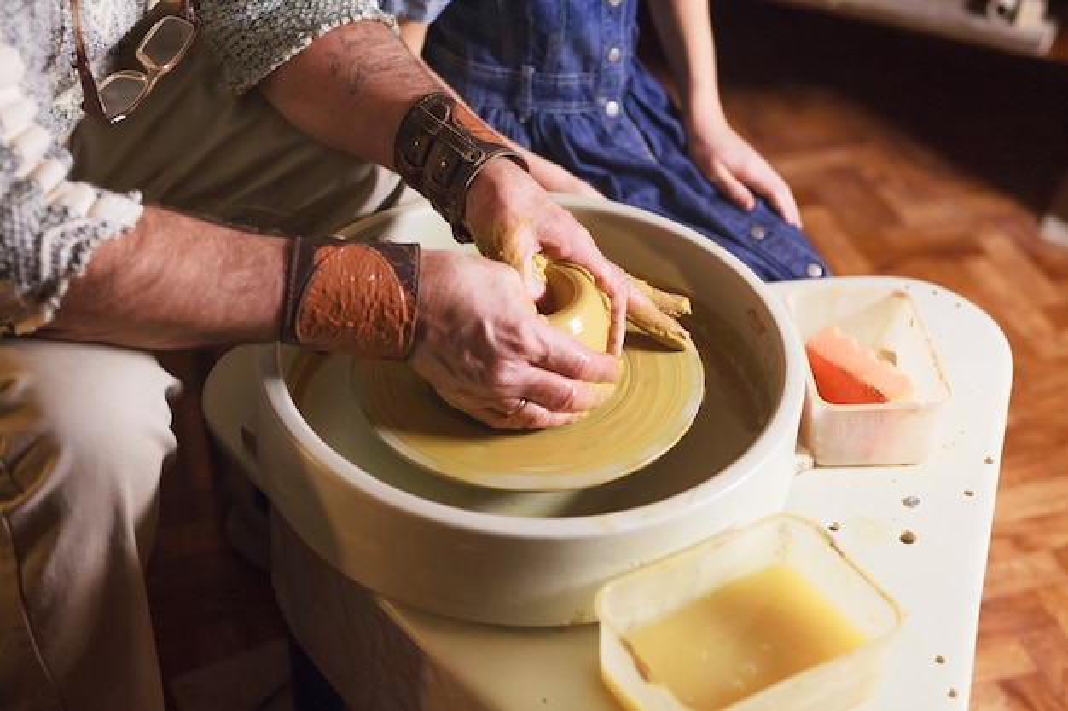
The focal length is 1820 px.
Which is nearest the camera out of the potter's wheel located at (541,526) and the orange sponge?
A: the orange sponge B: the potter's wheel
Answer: B: the potter's wheel
